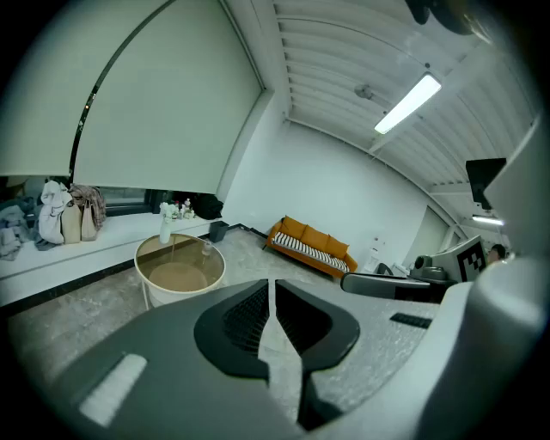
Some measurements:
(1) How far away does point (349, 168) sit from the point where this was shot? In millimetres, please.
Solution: 2484 millimetres
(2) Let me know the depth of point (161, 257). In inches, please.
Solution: 32.9 inches
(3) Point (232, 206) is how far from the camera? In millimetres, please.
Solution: 2237 millimetres
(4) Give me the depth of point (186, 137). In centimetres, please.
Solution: 103.6 centimetres
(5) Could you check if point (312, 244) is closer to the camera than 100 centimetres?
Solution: nope
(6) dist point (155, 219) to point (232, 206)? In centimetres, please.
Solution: 129.4 centimetres
